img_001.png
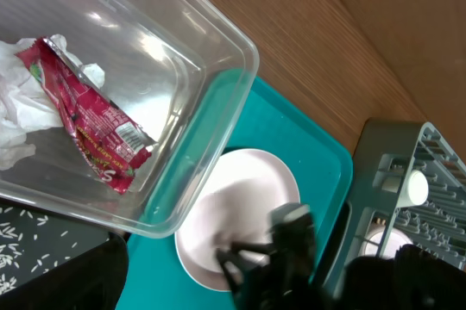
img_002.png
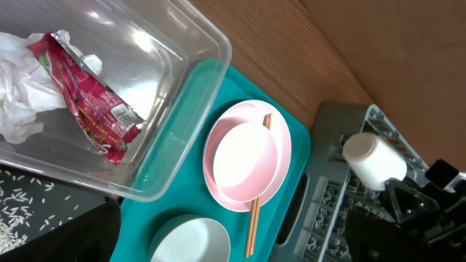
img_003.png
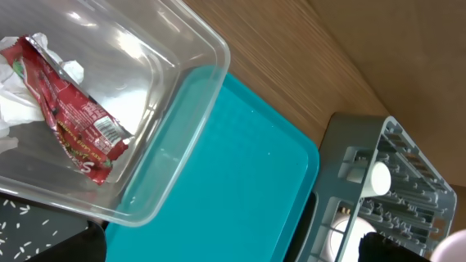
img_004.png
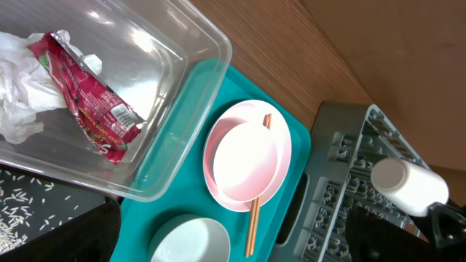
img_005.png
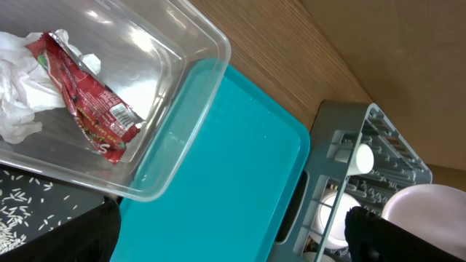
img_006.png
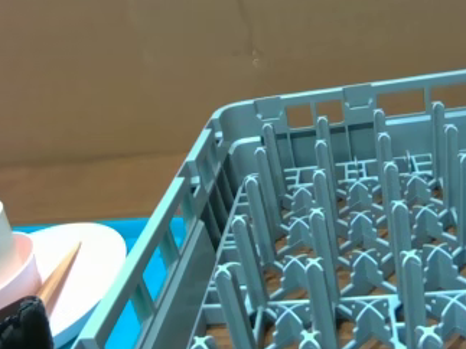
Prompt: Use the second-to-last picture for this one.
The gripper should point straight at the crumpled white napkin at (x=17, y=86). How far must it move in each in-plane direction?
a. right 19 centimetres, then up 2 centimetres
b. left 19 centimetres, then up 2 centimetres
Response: b

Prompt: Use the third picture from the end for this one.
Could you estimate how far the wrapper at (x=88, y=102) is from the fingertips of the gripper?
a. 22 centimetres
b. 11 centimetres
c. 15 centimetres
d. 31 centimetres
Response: a

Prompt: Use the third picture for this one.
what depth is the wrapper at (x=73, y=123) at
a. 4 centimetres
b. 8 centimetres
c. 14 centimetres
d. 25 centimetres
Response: d

